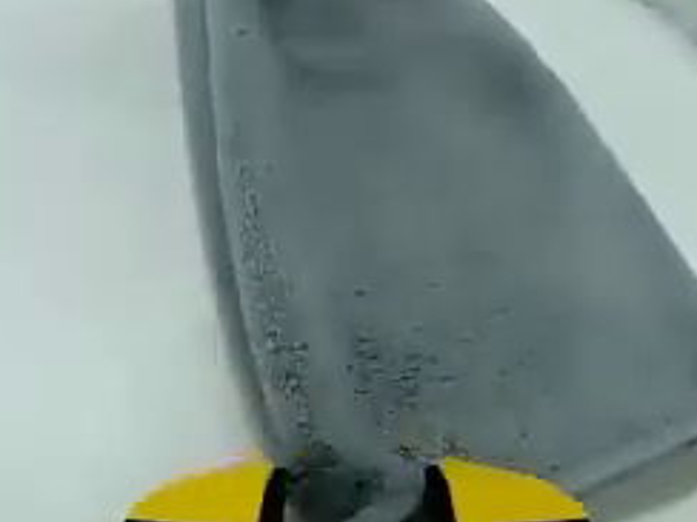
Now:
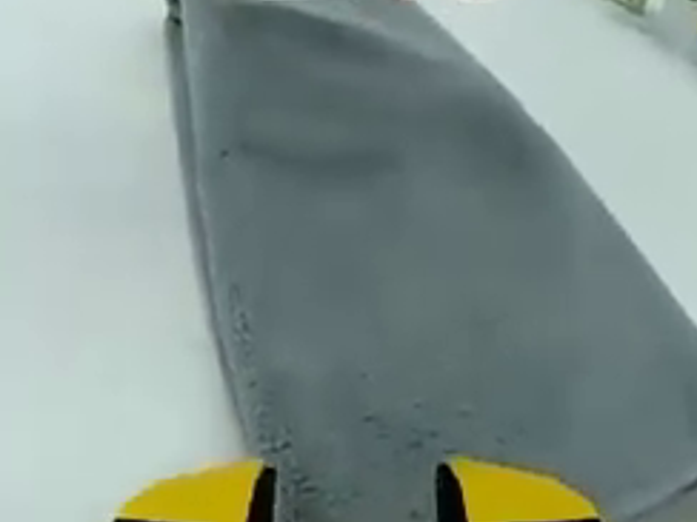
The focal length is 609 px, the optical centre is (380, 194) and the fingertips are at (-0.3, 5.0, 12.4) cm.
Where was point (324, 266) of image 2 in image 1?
[330, 192]
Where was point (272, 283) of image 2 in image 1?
[277, 194]
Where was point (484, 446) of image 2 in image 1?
[485, 377]
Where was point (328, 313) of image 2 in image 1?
[335, 239]
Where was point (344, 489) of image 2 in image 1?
[344, 408]
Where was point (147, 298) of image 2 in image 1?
[151, 237]
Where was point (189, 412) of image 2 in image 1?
[196, 359]
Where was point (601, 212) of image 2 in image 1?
[609, 161]
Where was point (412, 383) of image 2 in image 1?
[413, 307]
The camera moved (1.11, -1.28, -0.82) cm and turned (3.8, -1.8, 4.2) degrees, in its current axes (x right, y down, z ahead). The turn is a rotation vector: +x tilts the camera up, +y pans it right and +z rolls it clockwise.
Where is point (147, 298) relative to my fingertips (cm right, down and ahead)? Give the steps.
Same point in image 1: (151, 237)
Lens distortion: too large to triangulate
Estimated depth ≈ 18.9 cm
Right of the camera ≈ -7.7 cm
Down from the camera ≈ 3.4 cm
From the fingertips = (right, down, depth) − fingertips = (-7.7, 3.4, 18.9) − (-0.3, 5.0, 12.4) = (-7.4, -1.6, 6.5) cm
Is that point where the fingertips would close? no
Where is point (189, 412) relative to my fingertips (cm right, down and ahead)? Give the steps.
Same point in image 1: (196, 359)
Lens distortion: too large to triangulate
Estimated depth ≈ 16.2 cm
Right of the camera ≈ -5.5 cm
Down from the camera ≈ 6.3 cm
From the fingertips = (right, down, depth) − fingertips = (-5.5, 6.3, 16.2) − (-0.3, 5.0, 12.4) = (-5.2, 1.3, 3.8) cm
Is that point where the fingertips would close? no
